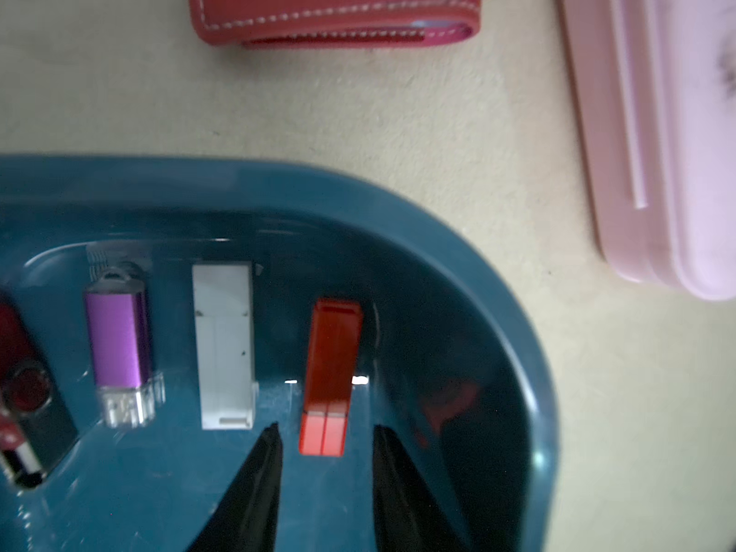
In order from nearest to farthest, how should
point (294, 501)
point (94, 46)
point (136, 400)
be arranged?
1. point (94, 46)
2. point (136, 400)
3. point (294, 501)

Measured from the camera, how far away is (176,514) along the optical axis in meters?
0.113

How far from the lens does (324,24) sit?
71mm

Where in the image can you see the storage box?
[377, 194]

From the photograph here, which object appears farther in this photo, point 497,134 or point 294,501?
point 294,501

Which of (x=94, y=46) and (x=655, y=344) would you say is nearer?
(x=94, y=46)

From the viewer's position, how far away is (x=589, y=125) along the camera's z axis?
10.1 cm

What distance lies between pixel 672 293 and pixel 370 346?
11.2cm

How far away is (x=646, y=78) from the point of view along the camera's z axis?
83 millimetres

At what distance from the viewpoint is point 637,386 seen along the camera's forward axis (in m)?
0.136

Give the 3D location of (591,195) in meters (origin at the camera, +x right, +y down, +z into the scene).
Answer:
(0.073, -0.025, 0.111)

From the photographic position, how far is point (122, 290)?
0.087 metres

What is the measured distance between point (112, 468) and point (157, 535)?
1.26 inches

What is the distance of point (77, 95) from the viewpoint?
0.252ft

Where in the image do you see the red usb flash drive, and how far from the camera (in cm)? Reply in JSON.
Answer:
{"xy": [332, 354], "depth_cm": 10.1}

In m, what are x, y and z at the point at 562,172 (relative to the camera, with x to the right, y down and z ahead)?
(0.062, -0.032, 0.107)

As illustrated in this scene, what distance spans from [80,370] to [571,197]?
0.569 feet

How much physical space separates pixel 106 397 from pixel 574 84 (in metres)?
0.174

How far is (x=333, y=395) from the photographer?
10.5 centimetres
